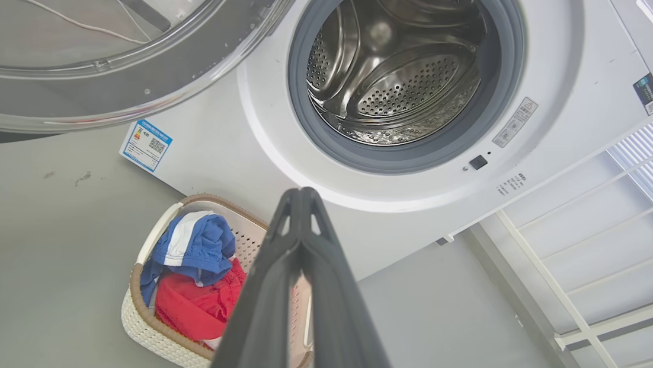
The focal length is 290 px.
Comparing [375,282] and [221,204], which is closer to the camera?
[221,204]

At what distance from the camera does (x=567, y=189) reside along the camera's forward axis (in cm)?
167.6

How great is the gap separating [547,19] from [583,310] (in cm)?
197.8

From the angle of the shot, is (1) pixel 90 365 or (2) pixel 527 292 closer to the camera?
(1) pixel 90 365

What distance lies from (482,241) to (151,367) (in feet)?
6.00

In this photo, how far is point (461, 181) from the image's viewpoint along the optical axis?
1.788 feet

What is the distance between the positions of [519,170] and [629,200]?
1587 mm

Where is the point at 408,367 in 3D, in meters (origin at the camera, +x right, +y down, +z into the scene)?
(0.224, 0.505, 0.814)

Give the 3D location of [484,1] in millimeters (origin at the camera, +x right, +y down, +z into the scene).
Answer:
(205, -238, 374)

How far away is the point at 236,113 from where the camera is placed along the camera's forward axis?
18.85 inches

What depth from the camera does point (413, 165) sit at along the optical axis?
537 mm

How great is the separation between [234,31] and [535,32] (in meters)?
0.39

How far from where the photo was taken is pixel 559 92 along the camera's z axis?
42.6cm

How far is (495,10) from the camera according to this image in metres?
0.37

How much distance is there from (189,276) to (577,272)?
82.13 inches

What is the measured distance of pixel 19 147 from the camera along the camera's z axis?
0.47 m

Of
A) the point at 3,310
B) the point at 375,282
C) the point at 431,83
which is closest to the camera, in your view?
the point at 3,310

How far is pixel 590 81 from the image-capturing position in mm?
403

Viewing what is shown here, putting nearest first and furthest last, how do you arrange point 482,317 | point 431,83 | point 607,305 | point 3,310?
1. point 3,310
2. point 431,83
3. point 482,317
4. point 607,305

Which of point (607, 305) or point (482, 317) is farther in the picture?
point (607, 305)

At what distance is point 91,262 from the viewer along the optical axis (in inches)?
17.80

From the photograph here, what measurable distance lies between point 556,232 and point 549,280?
0.955 ft

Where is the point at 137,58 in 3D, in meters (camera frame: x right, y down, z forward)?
(-0.186, -0.123, 0.269)
